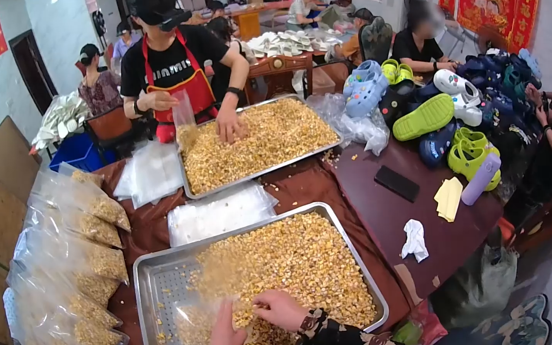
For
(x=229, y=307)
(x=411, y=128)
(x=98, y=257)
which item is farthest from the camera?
(x=411, y=128)

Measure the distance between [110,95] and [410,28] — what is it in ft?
8.176

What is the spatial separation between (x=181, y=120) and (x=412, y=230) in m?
0.849

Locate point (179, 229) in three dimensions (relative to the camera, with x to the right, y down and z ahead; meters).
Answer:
(-0.290, 0.174, 0.663)

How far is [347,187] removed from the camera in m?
0.752

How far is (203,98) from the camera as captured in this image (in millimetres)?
900

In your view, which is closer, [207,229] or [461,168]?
[207,229]

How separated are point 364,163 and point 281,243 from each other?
45.0 cm

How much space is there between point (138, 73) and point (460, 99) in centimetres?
136.2

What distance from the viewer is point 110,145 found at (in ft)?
6.653

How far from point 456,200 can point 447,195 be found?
0.042 m

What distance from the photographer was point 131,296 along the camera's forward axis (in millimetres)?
536

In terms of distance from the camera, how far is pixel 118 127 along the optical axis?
5.762 ft

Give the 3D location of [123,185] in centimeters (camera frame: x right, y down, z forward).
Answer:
(-60.6, 5.7, 81.1)

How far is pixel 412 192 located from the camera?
730 mm

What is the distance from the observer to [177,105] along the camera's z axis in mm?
691

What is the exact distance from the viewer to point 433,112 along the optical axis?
2.479 feet

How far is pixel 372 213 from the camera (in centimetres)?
68.8

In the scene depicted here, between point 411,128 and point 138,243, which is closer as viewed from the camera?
point 138,243

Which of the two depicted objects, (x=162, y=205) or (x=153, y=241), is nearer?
(x=153, y=241)

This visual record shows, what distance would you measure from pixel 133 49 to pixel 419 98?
1.254 metres

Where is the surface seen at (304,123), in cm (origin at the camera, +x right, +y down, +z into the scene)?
(10.7, -18.2, 86.8)

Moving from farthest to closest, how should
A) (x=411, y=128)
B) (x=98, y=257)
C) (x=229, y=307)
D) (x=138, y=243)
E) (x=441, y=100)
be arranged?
1. (x=411, y=128)
2. (x=441, y=100)
3. (x=138, y=243)
4. (x=98, y=257)
5. (x=229, y=307)
